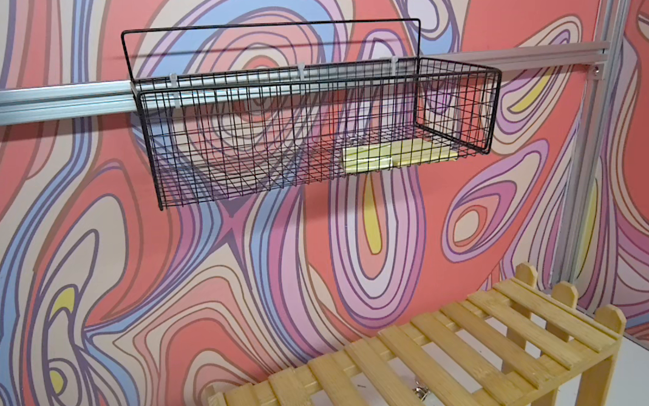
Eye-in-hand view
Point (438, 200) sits 71.7 cm from the camera.
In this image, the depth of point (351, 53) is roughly 58.5 cm.
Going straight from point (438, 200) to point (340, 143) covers 22.3 cm.
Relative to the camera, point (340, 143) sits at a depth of 60.7 cm.
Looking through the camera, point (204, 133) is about 52.4 cm away.
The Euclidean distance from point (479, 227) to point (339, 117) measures 36.2 cm.
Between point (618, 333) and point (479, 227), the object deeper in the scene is point (479, 227).
